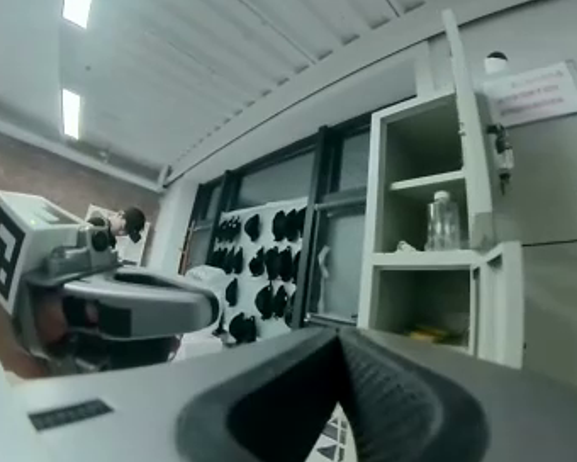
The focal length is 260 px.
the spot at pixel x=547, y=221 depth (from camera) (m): 0.32
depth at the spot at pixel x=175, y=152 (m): 3.75
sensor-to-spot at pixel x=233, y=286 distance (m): 2.64
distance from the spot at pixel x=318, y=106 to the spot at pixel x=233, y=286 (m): 1.90
